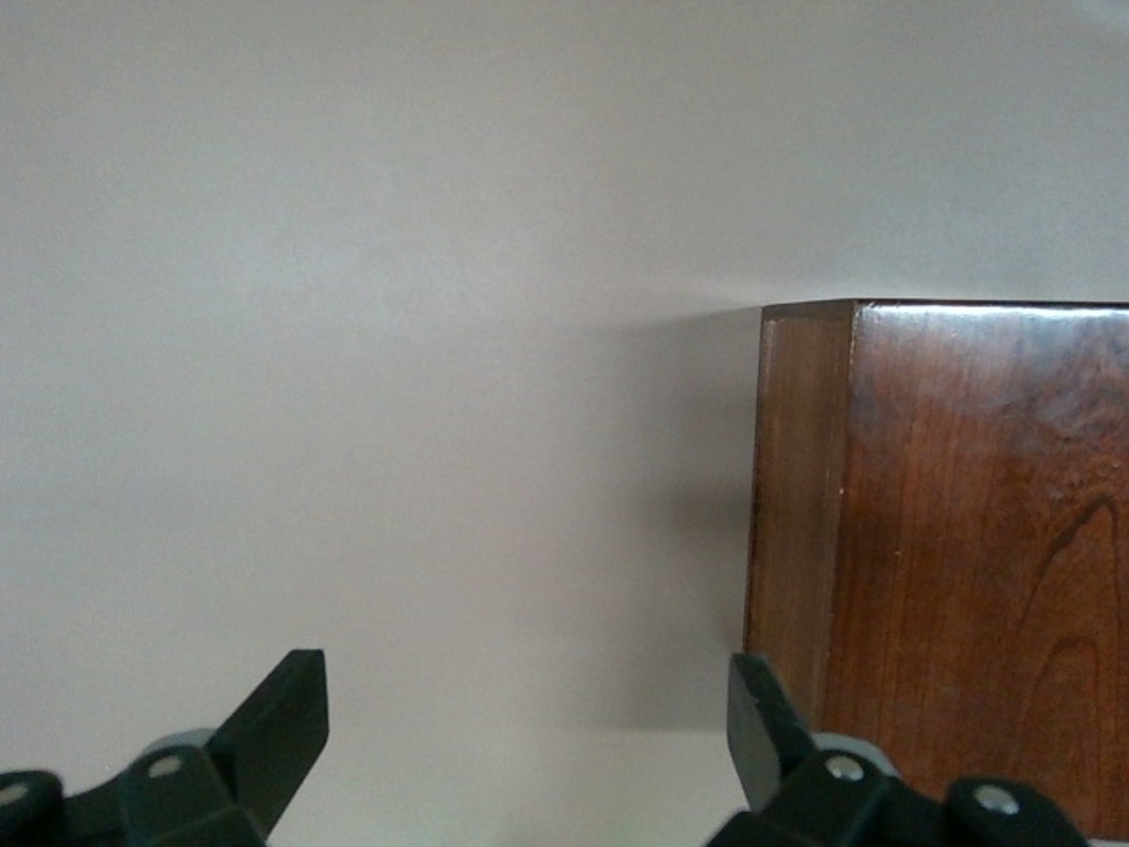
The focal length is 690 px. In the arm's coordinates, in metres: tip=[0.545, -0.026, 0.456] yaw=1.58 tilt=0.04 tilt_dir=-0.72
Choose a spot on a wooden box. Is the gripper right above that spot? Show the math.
Wooden box: at (946, 546)
Spot straight below the gripper: (573, 438)
Gap right in the image ≈ 0.232 m
Gap up in the image ≈ -0.043 m
Image right, in the arm's axes = (cos(yaw), sin(yaw)) = (cos(1.58), sin(1.58)) = (-0.009, 1.000)
Image up, in the arm's axes = (-sin(yaw), cos(yaw)) = (-1.000, -0.009)
Move = gap right · image right + gap up · image up = 0.232 · (-0.009, 1.000) + (-0.043) · (-1.000, -0.009) = (0.041, 0.232) m
Target = tip + move = (0.545, -0.026) + (0.041, 0.232) = (0.586, 0.206) m
Length of the move = √(0.041² + 0.232²) = 0.236 m
Lined up (within 0.02 m)? 0.236 ≥ 0.02, so no
